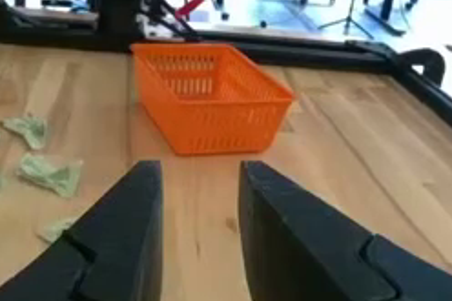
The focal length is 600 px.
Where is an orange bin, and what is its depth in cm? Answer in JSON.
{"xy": [194, 112], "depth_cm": 48.5}
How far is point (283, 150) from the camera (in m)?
0.545
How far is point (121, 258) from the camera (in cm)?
7.0
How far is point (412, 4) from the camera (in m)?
4.215
